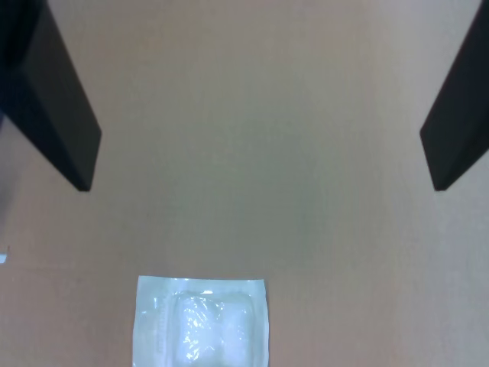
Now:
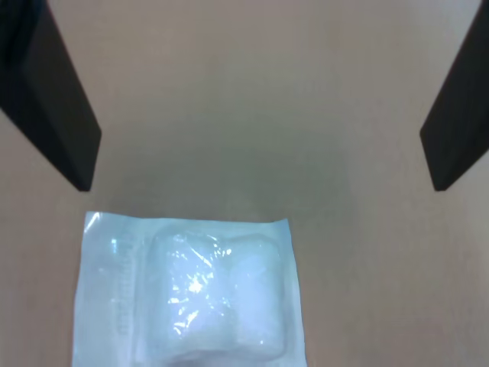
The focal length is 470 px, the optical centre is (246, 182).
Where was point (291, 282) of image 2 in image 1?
[263, 322]
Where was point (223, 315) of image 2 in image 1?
[214, 349]
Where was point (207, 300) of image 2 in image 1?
[205, 340]
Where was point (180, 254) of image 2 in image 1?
[192, 312]
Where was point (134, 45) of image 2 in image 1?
[170, 144]
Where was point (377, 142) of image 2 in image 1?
[334, 221]
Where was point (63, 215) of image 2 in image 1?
[125, 273]
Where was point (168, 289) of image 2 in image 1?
[184, 333]
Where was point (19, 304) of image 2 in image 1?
[100, 330]
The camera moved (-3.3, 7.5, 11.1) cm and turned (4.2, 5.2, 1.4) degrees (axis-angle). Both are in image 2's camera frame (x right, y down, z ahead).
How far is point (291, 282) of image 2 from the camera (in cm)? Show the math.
In image 1: (263, 322)
Lens distortion: small
Without the rotation = (263, 322) rotated by (-4.2, -5.2, -1.4) degrees = (224, 361)
Parallax in y = 361 - 282 = 79 px
Pixels from centre = 361 - 182 = 179 px
Depth = (focal length * move down - pixels from centre * move ahead) / parallax = (470 * 7.5 - 179 * 11.1) / 79 = (3525 - 1986.9) / 79 = 1538.1 / 79 = 19.5 cm
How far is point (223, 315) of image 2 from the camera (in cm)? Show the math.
In image 1: (214, 349)
Lens distortion: small
Without the rotation = (214, 349) rotated by (-4.2, -5.2, -1.4) degrees = (174, 392)
Parallax in y = 392 - 315 = 77 px
Pixels from centre = 392 - 182 = 210 px
Depth = (focal length * move down - pixels from centre * move ahead) / parallax = (470 * 7.5 - 210 * 11.1) / 77 = (3525 - 2331) / 77 = 1194 / 77 = 15.5 cm
